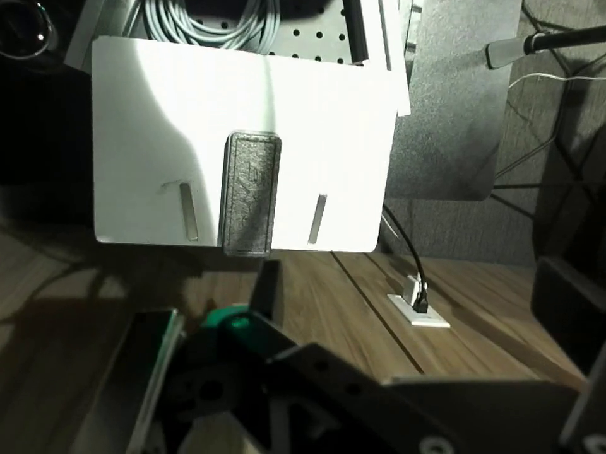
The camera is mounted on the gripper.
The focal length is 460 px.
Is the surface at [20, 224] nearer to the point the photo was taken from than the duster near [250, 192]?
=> No.
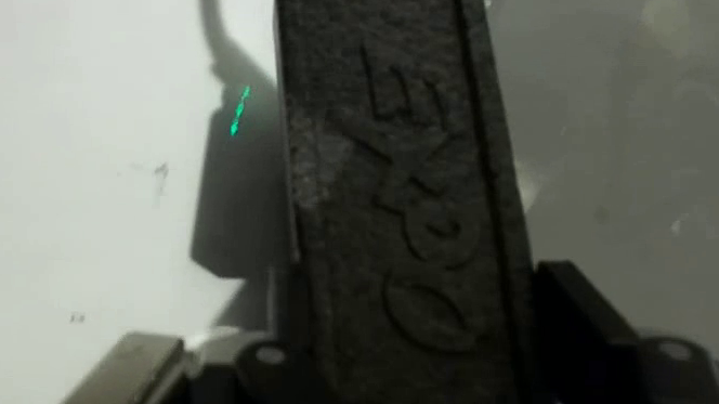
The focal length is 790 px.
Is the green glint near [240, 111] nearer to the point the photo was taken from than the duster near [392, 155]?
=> No.
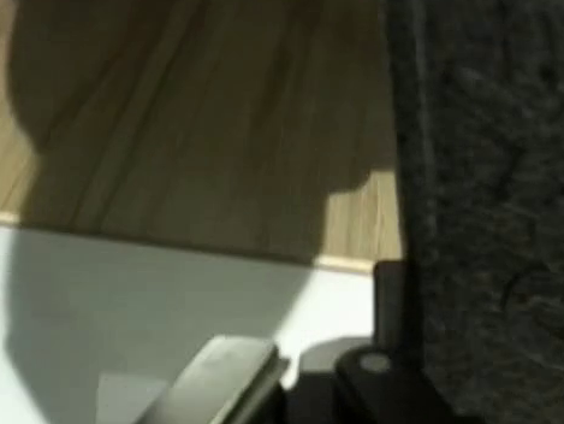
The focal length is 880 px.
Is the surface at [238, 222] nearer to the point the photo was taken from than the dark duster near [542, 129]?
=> No.
